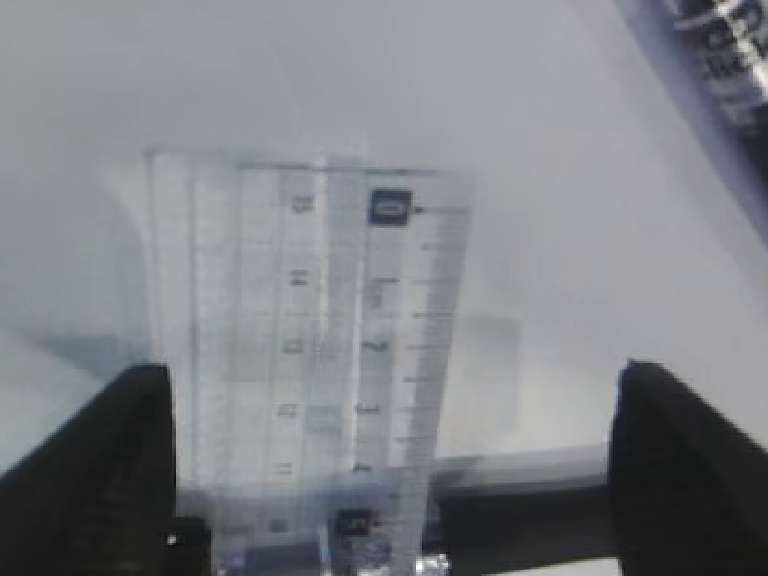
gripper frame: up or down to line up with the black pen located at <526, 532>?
Down

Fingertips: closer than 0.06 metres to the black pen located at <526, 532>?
Yep

